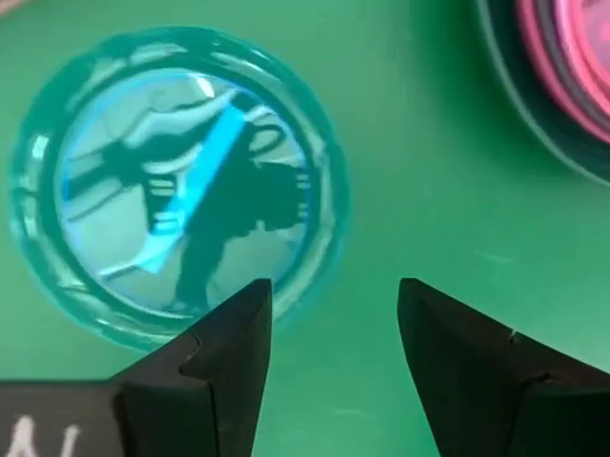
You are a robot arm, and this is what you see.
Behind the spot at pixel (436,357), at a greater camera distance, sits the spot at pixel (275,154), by 5 inches.
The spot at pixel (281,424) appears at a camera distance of 9 inches.
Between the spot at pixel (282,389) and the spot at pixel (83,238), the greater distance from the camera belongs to the spot at pixel (282,389).
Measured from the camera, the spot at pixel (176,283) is 8 inches away.
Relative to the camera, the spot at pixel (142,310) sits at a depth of 8 inches.
